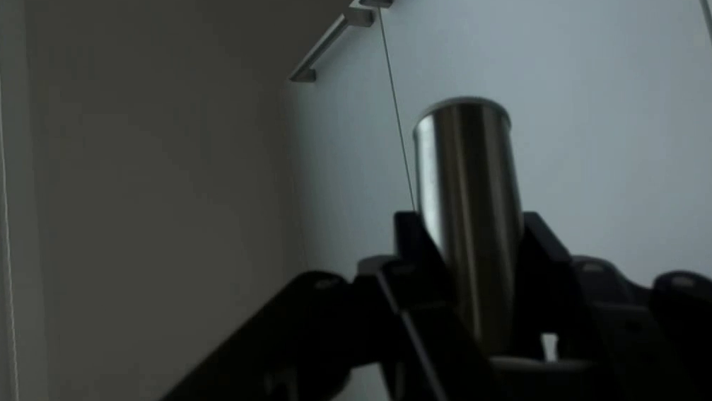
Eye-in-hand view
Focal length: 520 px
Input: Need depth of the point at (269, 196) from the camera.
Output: 80.4 cm
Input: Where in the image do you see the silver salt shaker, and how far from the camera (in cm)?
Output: (468, 167), 14.7 cm
